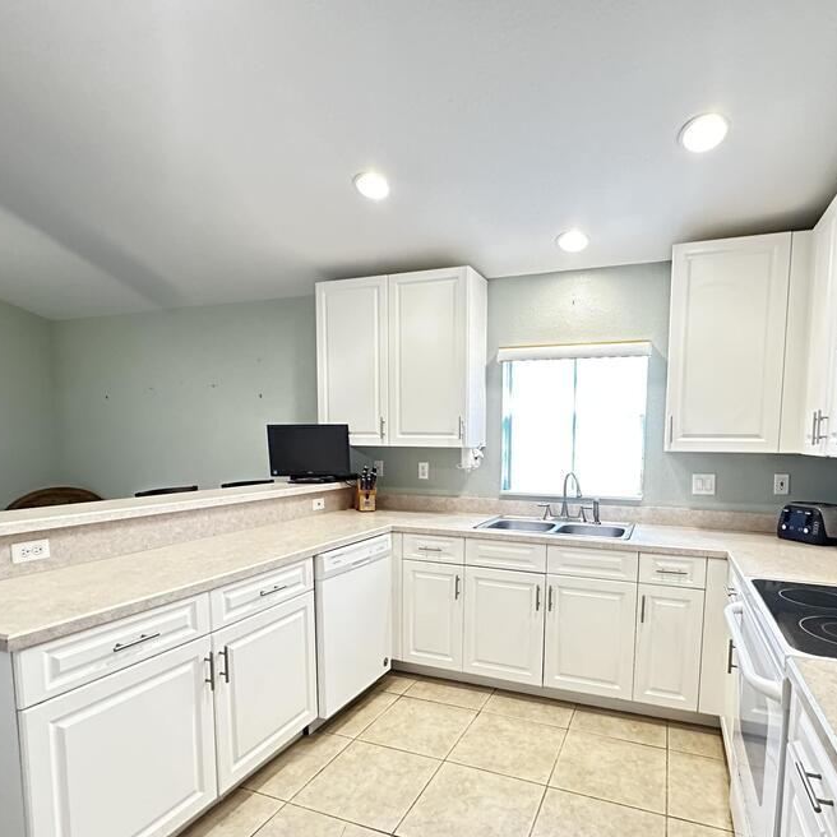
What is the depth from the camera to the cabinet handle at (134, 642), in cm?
158.0
